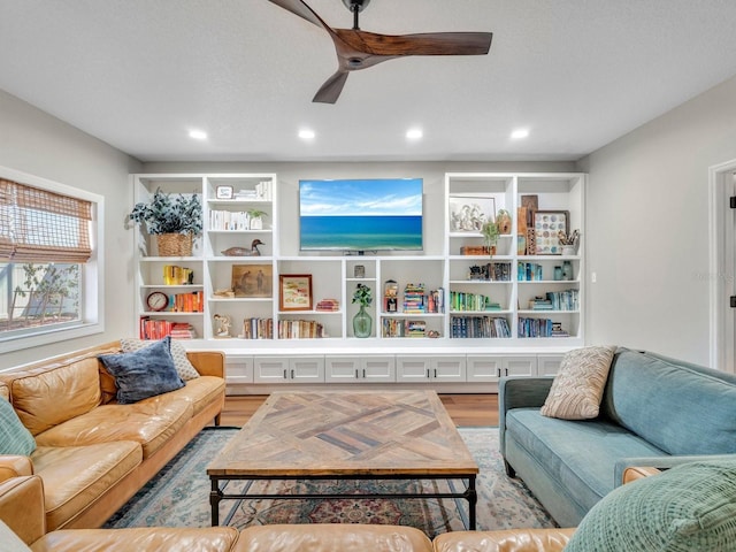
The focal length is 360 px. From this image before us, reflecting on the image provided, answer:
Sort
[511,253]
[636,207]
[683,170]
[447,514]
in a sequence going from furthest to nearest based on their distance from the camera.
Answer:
[511,253], [636,207], [683,170], [447,514]

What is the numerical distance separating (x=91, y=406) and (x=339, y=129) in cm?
291

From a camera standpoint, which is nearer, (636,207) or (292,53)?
(292,53)

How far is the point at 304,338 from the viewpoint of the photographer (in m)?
4.20

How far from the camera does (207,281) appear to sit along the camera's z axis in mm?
4160

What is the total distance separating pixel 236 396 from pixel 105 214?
7.51ft

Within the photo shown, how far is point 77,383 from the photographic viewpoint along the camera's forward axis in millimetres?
2389

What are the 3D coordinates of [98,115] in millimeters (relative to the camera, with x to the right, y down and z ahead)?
(-2253, -1340, 3041)

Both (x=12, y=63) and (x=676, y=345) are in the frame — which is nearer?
(x=12, y=63)

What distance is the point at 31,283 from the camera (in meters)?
2.97

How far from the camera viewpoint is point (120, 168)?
3932mm

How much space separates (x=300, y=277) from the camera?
14.3 feet

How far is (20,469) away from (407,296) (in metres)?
3.44

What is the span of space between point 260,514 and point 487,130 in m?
3.46

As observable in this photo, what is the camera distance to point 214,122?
3.20m

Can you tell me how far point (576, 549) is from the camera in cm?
72

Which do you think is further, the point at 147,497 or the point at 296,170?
the point at 296,170

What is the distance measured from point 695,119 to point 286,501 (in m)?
3.90

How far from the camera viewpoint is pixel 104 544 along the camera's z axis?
1150mm

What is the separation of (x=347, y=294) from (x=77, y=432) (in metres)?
2.81

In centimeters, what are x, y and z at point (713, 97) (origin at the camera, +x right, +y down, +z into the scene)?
(247, -128, 261)

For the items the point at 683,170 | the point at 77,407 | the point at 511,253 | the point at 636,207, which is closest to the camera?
the point at 77,407

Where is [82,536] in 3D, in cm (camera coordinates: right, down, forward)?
(-93, 85, 119)
